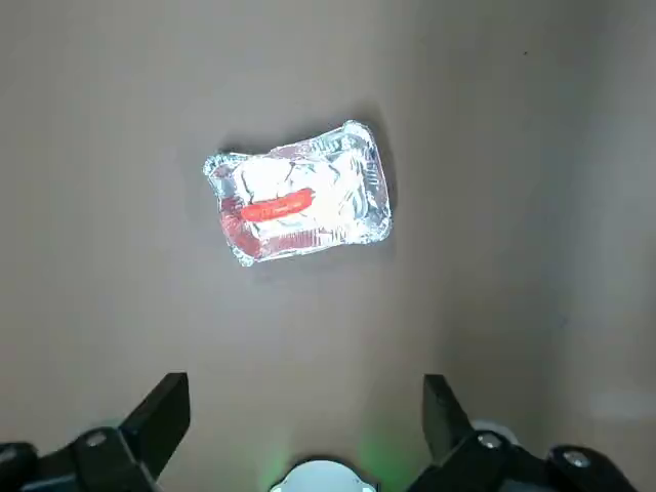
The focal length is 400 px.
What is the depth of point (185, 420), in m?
0.136
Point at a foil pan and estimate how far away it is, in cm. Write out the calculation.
Location: (313, 195)
Edges: (219, 216), (383, 176)
Span in pixels = √((383 - 219)² + (216 - 176)²) = 169 px
Real span ≈ 22.6 cm
Distance = focal length · real span / span in pixels = 400 · 22.6 / 169 = 53.5 cm
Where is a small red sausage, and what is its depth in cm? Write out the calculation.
Location: (264, 210)
Edges: (242, 217), (312, 197)
Span in pixels = √((312 - 242)² + (217 - 197)²) = 73 px
Real span ≈ 10.3 cm
Distance = focal length · real span / span in pixels = 400 · 10.3 / 73 = 56.4 cm
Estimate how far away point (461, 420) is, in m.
0.108
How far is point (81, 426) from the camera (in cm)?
68.0
